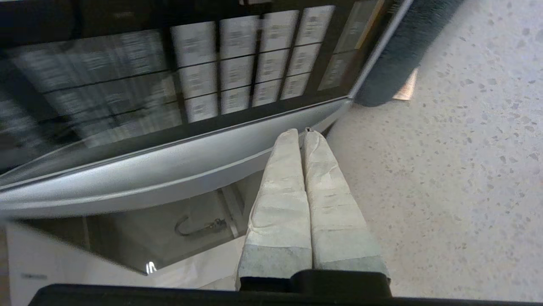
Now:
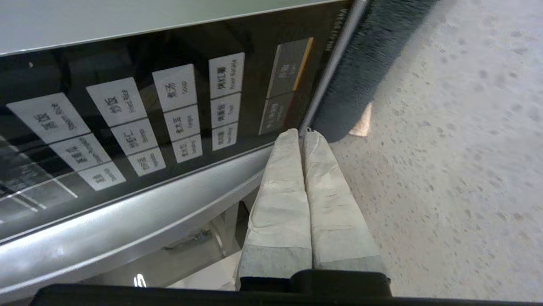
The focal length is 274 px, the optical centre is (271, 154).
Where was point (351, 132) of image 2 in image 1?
[395, 97]
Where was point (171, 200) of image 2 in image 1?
[240, 143]
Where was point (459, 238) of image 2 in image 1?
[492, 183]
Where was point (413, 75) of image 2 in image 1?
[461, 38]
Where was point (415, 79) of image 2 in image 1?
[462, 43]
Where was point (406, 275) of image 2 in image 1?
[437, 228]
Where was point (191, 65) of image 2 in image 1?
[288, 14]
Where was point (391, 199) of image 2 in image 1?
[429, 157]
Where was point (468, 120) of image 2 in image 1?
[509, 74]
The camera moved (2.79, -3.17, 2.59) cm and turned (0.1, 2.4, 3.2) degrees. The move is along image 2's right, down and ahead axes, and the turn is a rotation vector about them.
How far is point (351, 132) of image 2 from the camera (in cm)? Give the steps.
In image 1: (395, 97)
Lens distortion: small
Without the rotation = (395, 97) rotated by (-0.1, -2.4, -3.2) degrees = (378, 92)
Parallax in y = 92 - 132 = -40 px
Pixels from centre = 92 - 154 = -62 px
Depth = (focal length * move down - pixels from centre * move ahead) / parallax = (274 * (-3.17) - (-62) * 2.59) / (-40) = (-868.58 - (-160.58)) / (-40) = -708 / (-40) = 17.7 cm
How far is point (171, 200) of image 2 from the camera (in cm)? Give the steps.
In image 1: (240, 143)
Lens distortion: small
Without the rotation = (240, 143) rotated by (-0.1, -2.4, -3.2) degrees = (228, 145)
Parallax in x = 228 - 171 = 57 px
Pixels from centre = 228 - 271 = -43 px
Depth = (focal length * move right - pixels from centre * move ahead) / parallax = (274 * 2.79 - (-43) * 2.59) / 57 = (764.46 - (-111.37)) / 57 = 875.83 / 57 = 15.4 cm
